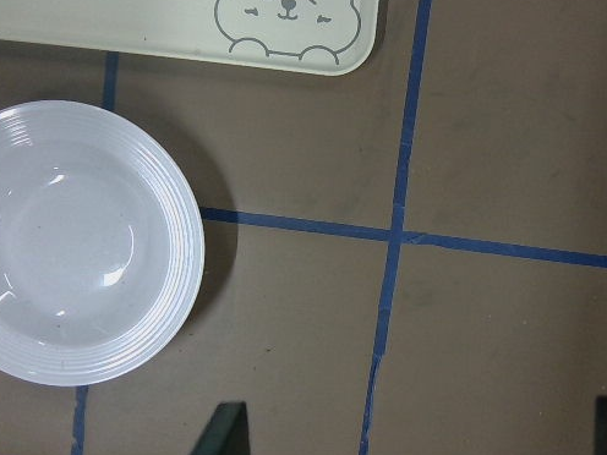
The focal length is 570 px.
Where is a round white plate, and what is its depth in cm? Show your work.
Location: (94, 240)
Endpoints: (93, 107), (93, 382)
Apparent span = 382 - 107 = 275 px
Actual span ≈ 21.6 cm
Distance from the camera = focal length * actual span / apparent span = 570 * 21.6 / 275 = 44.8 cm
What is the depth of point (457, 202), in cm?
47.0
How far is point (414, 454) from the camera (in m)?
0.490
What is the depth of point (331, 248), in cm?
47.3
